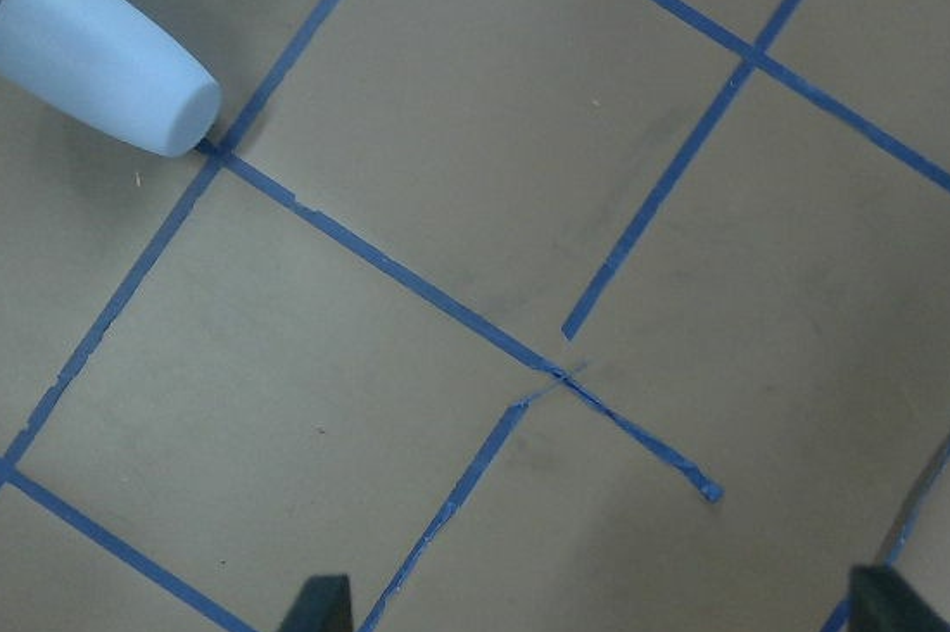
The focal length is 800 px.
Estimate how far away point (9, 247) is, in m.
0.501
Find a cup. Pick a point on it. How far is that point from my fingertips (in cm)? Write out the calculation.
Where the fingertips would meet: pixel (595, 588), depth ≈ 16.0 cm
Cup: pixel (69, 38), depth ≈ 43.6 cm
Forward = object depth − fingertip depth = 43.6 − 16.0 = 27.6 cm
Right of the fingertips ≈ -26.5 cm
Down from the fingertips ≈ -20.0 cm
Distance = √(forward² + right² + down²) = √(27.6² + (-26.5)² + (-20.0)²) = 43.2 cm
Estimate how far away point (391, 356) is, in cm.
49.8
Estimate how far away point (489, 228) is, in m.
0.502
